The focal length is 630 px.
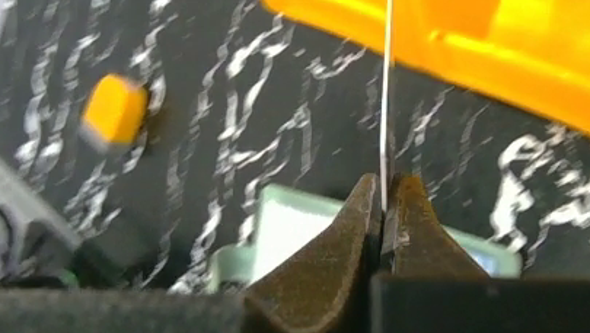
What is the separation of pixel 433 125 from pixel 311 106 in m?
0.090

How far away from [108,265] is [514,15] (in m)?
0.369

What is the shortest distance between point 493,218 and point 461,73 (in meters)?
0.077

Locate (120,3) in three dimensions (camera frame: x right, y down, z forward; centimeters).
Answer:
(-14.0, -13.5, 54.4)

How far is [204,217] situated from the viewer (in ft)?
1.497

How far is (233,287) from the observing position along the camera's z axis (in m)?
0.428

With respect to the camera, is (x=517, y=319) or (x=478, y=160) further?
(x=478, y=160)

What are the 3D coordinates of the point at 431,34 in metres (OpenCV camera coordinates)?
(0.061, -0.059, 0.275)

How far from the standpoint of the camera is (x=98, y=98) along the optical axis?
0.517 meters

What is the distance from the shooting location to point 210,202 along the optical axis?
1.484 feet

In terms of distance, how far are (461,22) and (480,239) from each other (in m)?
0.107

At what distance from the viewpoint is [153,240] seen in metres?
0.494

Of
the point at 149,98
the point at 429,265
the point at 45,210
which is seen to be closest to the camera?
the point at 429,265

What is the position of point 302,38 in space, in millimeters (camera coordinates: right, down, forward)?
(5, -81, 400)

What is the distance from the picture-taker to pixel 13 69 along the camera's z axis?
662 mm

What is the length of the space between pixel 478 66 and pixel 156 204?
0.296 meters

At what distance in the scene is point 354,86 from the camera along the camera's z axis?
369mm

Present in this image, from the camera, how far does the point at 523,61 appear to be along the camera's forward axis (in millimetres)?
248

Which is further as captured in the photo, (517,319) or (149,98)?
(149,98)

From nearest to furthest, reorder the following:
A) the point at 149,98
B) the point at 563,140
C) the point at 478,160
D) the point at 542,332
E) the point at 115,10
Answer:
the point at 542,332
the point at 563,140
the point at 478,160
the point at 149,98
the point at 115,10

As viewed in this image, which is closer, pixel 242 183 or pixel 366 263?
pixel 366 263

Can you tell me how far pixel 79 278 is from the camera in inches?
21.48

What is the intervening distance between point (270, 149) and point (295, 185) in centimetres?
3.2
